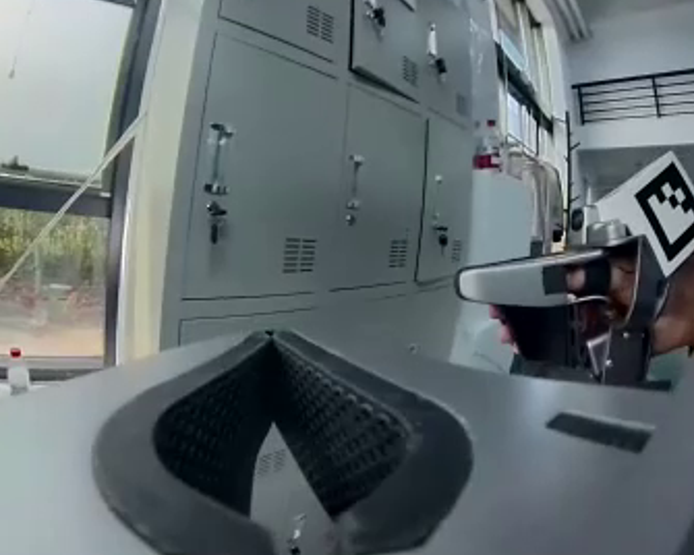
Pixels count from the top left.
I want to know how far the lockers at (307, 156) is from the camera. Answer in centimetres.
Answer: From the lens, the lockers at (307, 156) is about 52.6 centimetres away.
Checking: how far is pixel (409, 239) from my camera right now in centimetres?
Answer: In camera coordinates, pixel (409, 239) has a depth of 79.4 centimetres.
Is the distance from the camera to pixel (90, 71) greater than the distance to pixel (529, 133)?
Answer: No
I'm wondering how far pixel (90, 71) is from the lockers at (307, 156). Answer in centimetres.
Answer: Going straight from the lockers at (307, 156) to pixel (90, 71) covers 92.3 centimetres.
